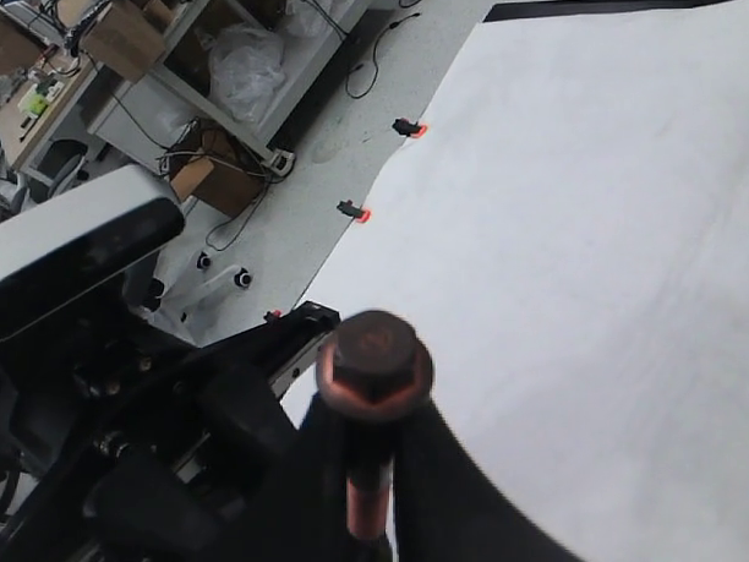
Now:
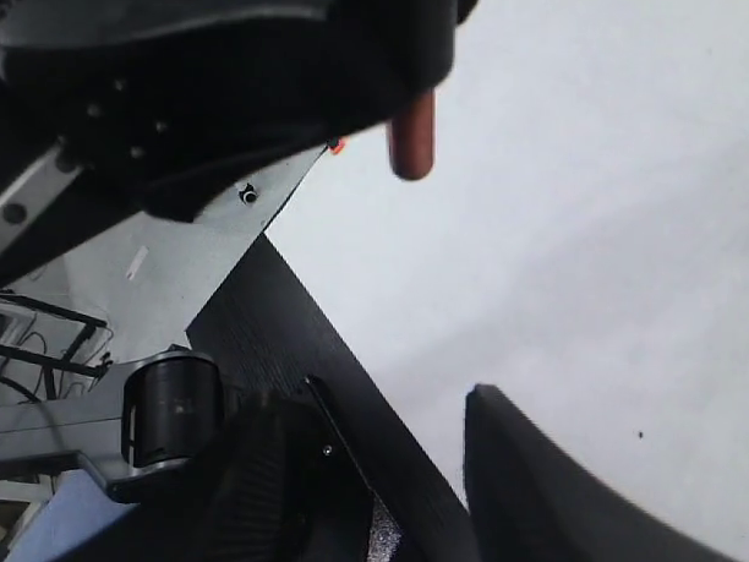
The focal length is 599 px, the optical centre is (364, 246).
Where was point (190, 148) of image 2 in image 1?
moved
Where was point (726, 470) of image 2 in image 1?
out of view
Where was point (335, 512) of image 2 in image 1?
out of view
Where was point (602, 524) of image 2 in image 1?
on the gripper
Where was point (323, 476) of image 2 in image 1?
out of view
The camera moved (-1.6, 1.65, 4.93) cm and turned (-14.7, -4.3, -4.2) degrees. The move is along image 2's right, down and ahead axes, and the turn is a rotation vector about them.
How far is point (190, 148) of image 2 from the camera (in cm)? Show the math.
Same point in image 1: it moved, so can't triangulate
Depth by eye ≈ 10.9 cm
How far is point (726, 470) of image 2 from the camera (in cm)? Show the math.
Same point in image 1: out of view, so can't triangulate
Depth by eye ≈ 33.6 cm
